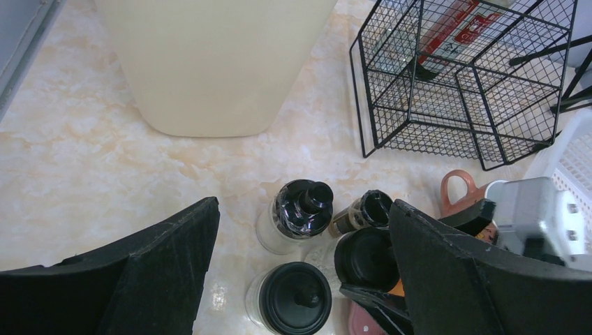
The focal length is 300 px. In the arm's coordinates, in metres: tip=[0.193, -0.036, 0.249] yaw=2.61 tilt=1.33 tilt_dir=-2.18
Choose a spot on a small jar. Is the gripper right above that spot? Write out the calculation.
Small jar: pixel (294, 219)
Spot straight below the gripper: (242, 267)
Gap right in the image ≈ 0.034 m
Gap up in the image ≈ 0.031 m
Image right, in the arm's axes = (cos(yaw), sin(yaw)) = (cos(2.61), sin(2.61)) = (-0.862, 0.507)
Image up, in the arm's axes = (-sin(yaw), cos(yaw)) = (-0.507, -0.862)
Move = gap right * image right + gap up * image up = 0.034 * (-0.862, 0.507) + 0.031 * (-0.507, -0.862) = (-0.045, -0.009) m
New position = tip + move = (0.193, -0.036) + (-0.045, -0.009) = (0.148, -0.045) m
Length of the move = sqrt((-0.045)^2 + (-0.009)^2) = 0.046 m
Lined up (within 0.02 m)? 0.046 >= 0.02, so no
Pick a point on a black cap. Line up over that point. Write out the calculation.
Black cap: pixel (294, 296)
Spot straight below the gripper: (242, 267)
Gap right in the image ≈ 0.034 m
Gap up in the image ≈ -0.034 m
Image right, in the arm's axes = (cos(yaw), sin(yaw)) = (cos(2.61), sin(2.61)) = (-0.862, 0.507)
Image up, in the arm's axes = (-sin(yaw), cos(yaw)) = (-0.507, -0.862)
Move = gap right * image right + gap up * image up = 0.034 * (-0.862, 0.507) + (-0.034) * (-0.507, -0.862) = (-0.012, 0.047) m
New position = tip + move = (0.193, -0.036) + (-0.012, 0.047) = (0.181, 0.011) m
Length of the move = sqrt((-0.012)^2 + 0.047^2) = 0.049 m
Lined up before the move (within 0.02 m)? 0.049 >= 0.02, so no
